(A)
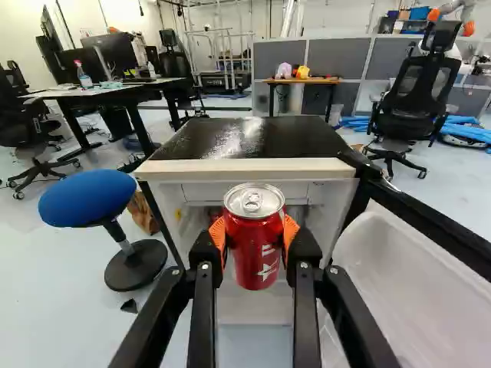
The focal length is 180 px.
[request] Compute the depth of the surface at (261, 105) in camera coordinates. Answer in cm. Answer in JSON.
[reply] {"value_cm": 341.7}
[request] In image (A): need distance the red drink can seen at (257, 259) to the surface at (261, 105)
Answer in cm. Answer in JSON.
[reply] {"value_cm": 364.8}
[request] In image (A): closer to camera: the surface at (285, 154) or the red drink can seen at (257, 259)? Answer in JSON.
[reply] {"value": "red drink can seen at (257, 259)"}
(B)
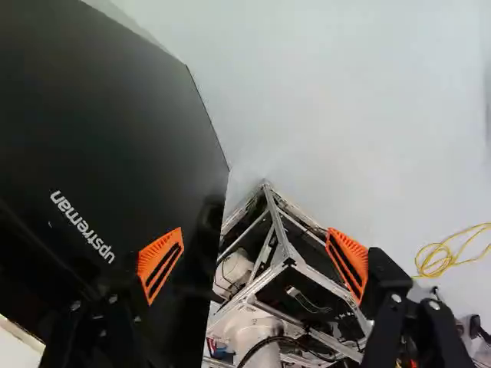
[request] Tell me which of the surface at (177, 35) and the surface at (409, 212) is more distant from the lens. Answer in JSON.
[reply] {"value": "surface at (409, 212)"}
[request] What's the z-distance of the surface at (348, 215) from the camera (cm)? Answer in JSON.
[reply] {"value_cm": 106.0}
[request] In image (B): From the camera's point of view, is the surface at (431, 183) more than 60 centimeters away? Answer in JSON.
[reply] {"value": true}
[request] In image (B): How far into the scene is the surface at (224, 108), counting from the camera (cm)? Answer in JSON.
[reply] {"value_cm": 77.8}
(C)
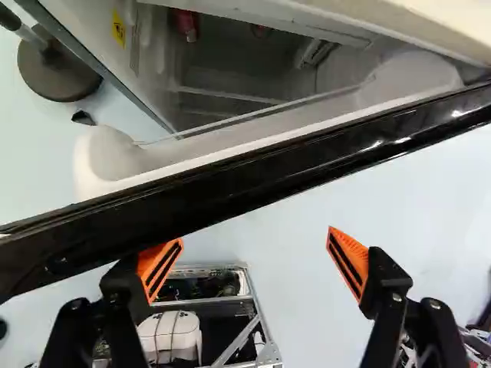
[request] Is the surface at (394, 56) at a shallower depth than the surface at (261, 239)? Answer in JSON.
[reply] {"value": true}
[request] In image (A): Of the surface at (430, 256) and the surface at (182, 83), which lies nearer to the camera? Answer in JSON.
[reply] {"value": "surface at (430, 256)"}
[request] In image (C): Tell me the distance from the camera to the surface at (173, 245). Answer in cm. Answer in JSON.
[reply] {"value_cm": 16.2}
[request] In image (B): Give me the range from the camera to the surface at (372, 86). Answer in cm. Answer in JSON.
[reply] {"value_cm": 77.5}
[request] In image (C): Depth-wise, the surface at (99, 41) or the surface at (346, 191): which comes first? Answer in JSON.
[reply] {"value": "surface at (99, 41)"}
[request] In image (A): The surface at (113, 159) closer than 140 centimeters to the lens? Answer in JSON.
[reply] {"value": false}
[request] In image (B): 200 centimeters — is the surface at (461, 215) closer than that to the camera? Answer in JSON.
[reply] {"value": true}
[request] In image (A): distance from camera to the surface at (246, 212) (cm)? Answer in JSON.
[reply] {"value_cm": 16.0}
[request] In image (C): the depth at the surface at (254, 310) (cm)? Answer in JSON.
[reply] {"value_cm": 59.6}
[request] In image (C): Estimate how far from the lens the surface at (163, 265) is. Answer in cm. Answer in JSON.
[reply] {"value_cm": 14.8}
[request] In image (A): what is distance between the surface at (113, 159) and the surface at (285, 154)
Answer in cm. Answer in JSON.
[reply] {"value_cm": 268.9}
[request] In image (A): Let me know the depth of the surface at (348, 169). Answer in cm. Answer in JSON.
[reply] {"value_cm": 34.8}
